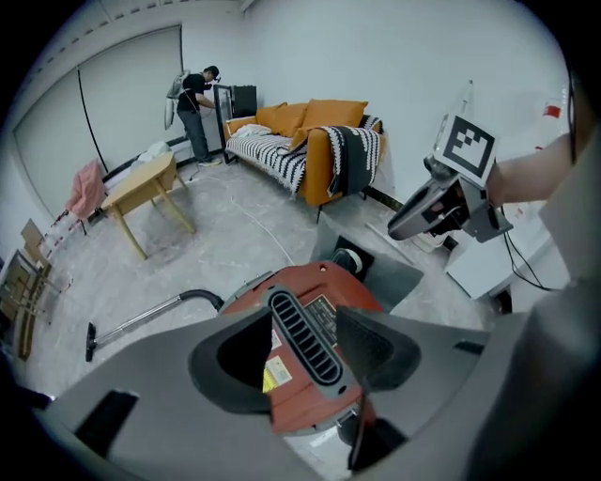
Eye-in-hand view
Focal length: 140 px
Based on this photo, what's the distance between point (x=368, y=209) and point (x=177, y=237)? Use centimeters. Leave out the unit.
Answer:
146.1
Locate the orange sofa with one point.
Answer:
(x=319, y=141)
